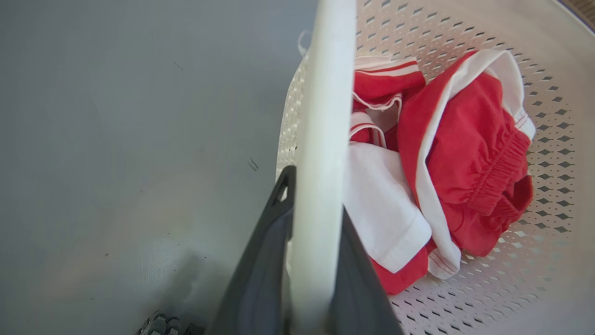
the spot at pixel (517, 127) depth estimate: 15.5 cm
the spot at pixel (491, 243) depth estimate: 22.0 cm
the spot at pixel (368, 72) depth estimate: 18.3 cm
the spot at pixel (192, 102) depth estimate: 22.8 cm
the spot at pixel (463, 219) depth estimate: 18.5 cm
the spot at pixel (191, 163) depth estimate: 22.6 cm
